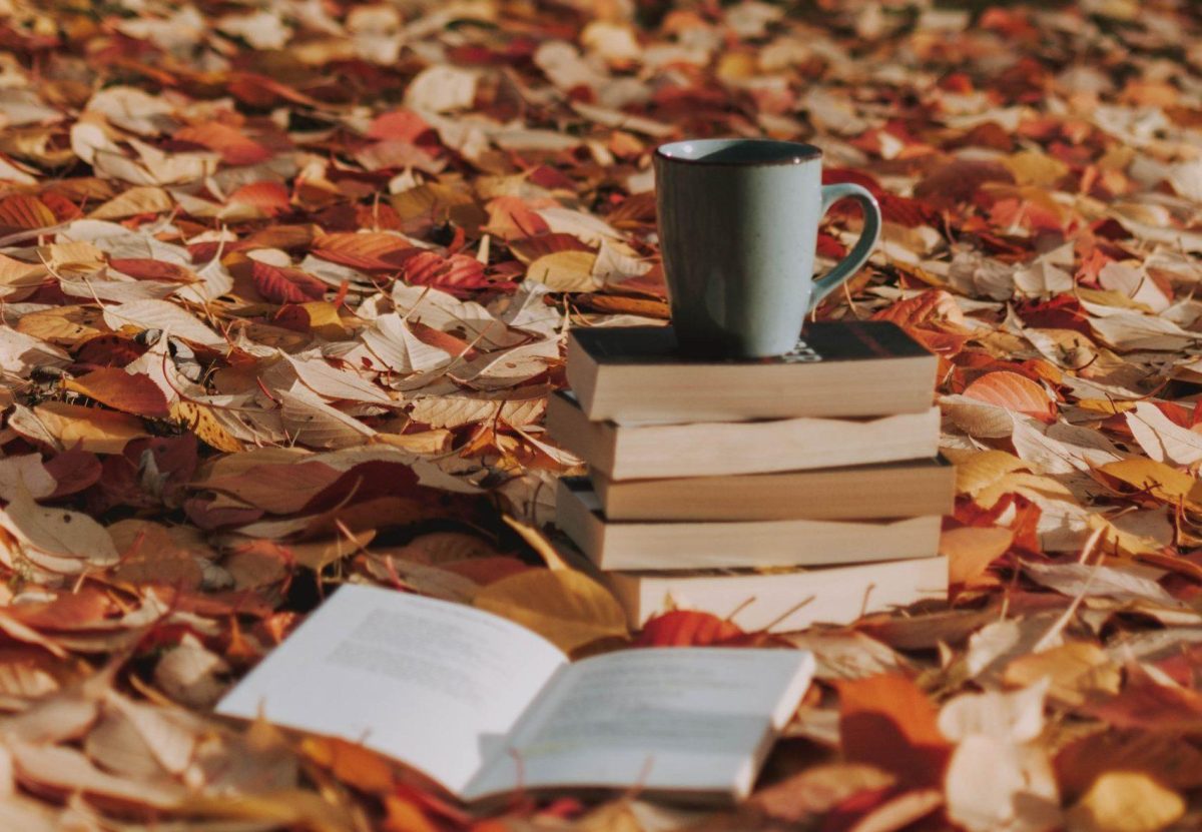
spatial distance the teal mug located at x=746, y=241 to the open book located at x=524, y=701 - 26.0 centimeters.
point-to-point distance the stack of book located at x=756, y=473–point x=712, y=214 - 13.1 centimeters.
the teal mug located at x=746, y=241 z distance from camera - 113.5 centimeters.
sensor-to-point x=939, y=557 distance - 116.8 centimeters.
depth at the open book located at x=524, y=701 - 104.3 centimeters.
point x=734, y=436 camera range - 112.5 centimeters.
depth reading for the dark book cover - 116.0 centimeters.
